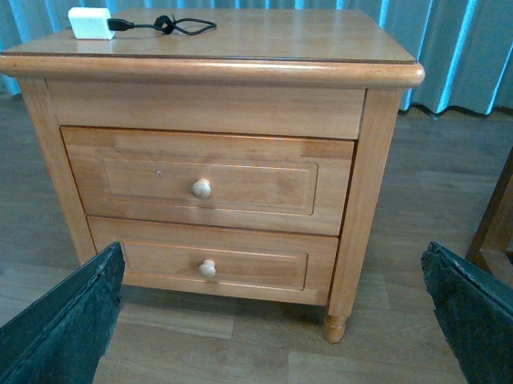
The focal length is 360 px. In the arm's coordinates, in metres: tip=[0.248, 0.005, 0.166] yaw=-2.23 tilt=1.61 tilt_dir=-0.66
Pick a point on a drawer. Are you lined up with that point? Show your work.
Drawer: at (146, 179)
Spot straight below the gripper: below the image
Error right in the image ≈ -0.138 m
Error up in the image ≈ 0.355 m
Image right, in the arm's axes = (cos(yaw), sin(yaw)) = (cos(-2.23), sin(-2.23)) = (-0.612, -0.790)
Image up, in the arm's axes = (-sin(yaw), cos(yaw)) = (0.790, -0.612)
Move = error right × image right + error up × image up = -0.138 × (-0.612, -0.790) + 0.355 × (0.790, -0.612) = (0.365, -0.108) m
Goal = tip + move = (0.248, 0.005) + (0.365, -0.108) = (0.613, -0.103) m
Distance to move = √(0.365² + (-0.108)²) = 0.381 m
Lined up (within 0.02 m)? 0.381 ≥ 0.02, so no
